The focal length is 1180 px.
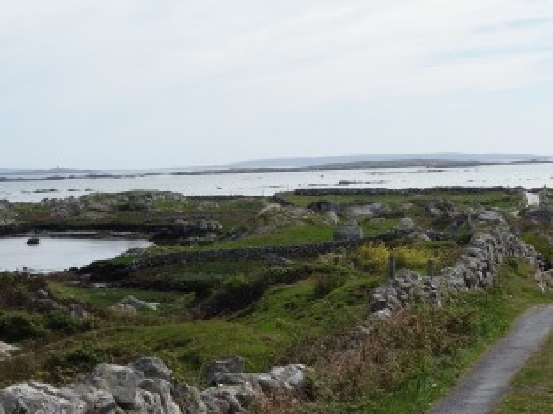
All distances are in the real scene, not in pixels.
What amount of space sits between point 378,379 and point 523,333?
13222 millimetres

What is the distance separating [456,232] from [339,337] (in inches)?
1742

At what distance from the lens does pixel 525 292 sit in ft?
177

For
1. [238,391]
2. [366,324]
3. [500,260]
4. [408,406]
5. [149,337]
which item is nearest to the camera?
[238,391]

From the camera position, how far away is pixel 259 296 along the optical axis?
56589 millimetres

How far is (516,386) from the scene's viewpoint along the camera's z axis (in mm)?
29277

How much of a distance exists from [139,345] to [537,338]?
12897 millimetres

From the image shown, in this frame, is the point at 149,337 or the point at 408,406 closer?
the point at 408,406

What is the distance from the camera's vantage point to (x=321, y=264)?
6070 centimetres

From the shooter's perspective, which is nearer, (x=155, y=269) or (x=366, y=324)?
(x=366, y=324)

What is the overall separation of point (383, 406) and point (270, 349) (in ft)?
36.9

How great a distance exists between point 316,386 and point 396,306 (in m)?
14.0

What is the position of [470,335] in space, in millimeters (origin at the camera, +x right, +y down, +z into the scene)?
(6119, 4067, 36950)

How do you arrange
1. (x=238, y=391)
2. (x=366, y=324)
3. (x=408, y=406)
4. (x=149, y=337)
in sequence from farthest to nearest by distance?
(x=149, y=337), (x=366, y=324), (x=408, y=406), (x=238, y=391)

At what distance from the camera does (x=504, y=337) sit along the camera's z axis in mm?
38632

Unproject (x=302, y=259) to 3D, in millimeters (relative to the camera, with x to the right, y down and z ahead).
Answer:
(1636, 3315, 75064)

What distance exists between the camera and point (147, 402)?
1785 cm

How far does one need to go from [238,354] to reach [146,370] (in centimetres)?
1533

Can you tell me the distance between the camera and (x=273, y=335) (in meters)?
40.0

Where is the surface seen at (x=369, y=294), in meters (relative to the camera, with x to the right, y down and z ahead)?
(3.46, 3.28, 44.05)

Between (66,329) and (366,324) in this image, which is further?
(66,329)

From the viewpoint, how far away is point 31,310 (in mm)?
54554

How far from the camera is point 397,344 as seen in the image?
106 ft
